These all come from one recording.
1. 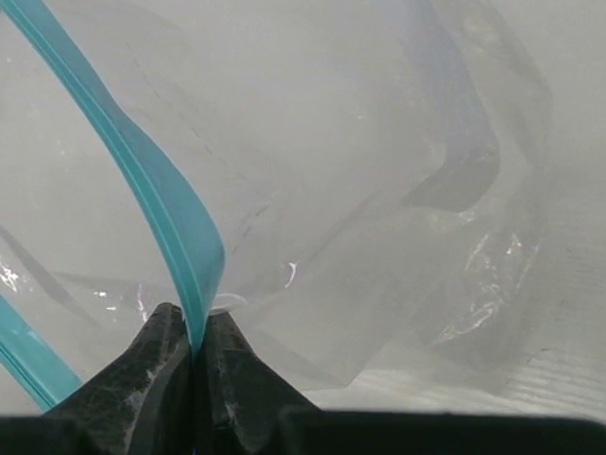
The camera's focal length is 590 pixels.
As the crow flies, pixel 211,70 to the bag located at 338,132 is 10.4 cm.
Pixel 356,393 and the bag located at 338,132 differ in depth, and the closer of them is pixel 356,393.
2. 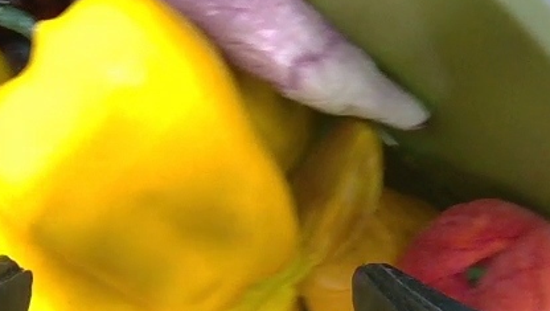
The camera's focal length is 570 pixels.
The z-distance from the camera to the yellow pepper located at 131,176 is 13.1 cm.
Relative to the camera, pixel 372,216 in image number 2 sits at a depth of 19.3 cm.
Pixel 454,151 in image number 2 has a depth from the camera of 18.7 cm.
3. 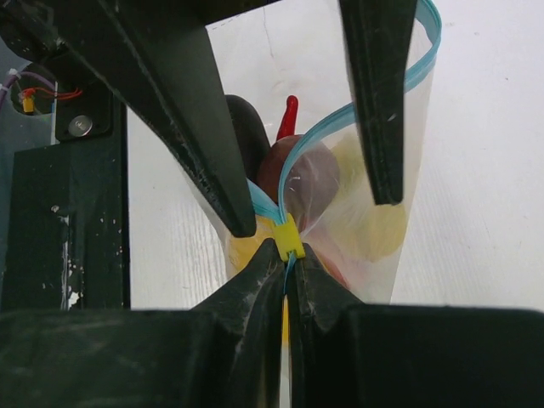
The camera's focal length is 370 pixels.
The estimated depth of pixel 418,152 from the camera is 40.3 cm.
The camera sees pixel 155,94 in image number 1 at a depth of 40.3 cm.
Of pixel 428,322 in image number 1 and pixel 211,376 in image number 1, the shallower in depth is pixel 211,376 in image number 1.
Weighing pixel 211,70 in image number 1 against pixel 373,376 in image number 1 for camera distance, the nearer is pixel 373,376 in image number 1.
